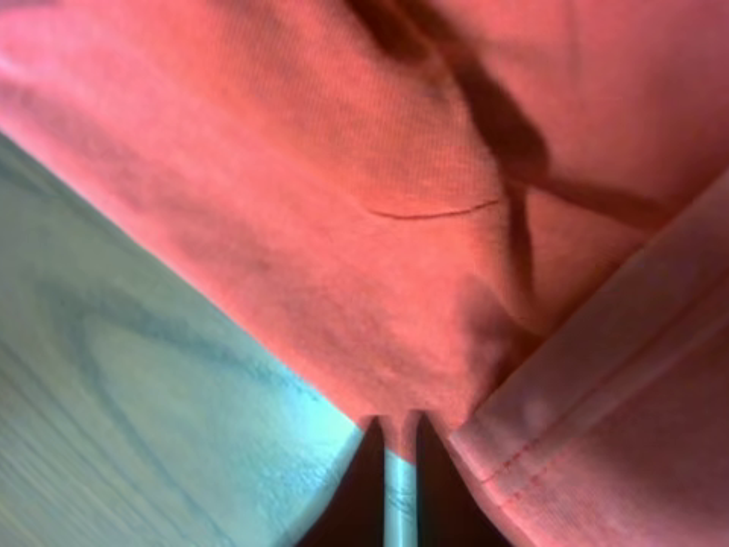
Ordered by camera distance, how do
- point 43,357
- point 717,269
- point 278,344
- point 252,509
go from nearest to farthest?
point 717,269, point 278,344, point 252,509, point 43,357

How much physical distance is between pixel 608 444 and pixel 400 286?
6.1 centimetres

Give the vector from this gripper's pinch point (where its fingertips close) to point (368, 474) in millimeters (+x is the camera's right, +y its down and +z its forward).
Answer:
(-5, -6, -24)

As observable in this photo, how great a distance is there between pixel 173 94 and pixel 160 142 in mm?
15

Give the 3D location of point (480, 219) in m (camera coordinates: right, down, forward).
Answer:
(0.025, -0.011, 0.103)

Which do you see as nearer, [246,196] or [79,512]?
[246,196]

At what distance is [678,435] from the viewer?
0.102 metres

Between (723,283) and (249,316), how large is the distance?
11.9 cm

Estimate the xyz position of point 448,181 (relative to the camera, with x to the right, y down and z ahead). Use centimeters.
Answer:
(1.8, -1.9, 10.2)

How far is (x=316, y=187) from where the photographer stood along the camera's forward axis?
13.0 centimetres

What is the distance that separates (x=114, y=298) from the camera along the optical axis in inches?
6.73

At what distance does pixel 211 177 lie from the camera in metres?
0.142

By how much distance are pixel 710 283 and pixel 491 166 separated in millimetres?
49

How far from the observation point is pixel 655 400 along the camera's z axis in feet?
0.336

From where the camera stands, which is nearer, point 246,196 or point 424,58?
point 424,58

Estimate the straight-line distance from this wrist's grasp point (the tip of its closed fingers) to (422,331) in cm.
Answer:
3.7

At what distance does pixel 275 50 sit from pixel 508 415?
0.097 meters

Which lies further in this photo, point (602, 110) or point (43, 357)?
point (43, 357)

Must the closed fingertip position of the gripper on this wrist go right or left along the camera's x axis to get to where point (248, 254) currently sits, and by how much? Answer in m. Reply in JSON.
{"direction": "left", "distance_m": 0.039}

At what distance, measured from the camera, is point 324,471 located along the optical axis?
15.0 centimetres

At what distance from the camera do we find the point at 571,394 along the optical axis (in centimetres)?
10.9

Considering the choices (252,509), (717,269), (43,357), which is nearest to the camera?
(717,269)

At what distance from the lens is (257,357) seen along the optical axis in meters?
0.151

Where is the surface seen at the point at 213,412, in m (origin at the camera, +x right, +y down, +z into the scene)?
(-0.049, 0.045, 0.164)

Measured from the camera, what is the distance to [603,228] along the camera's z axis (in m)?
0.100

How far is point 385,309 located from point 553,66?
0.225ft

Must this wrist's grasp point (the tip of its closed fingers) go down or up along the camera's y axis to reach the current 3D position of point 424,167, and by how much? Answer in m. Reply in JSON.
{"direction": "up", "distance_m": 0.056}
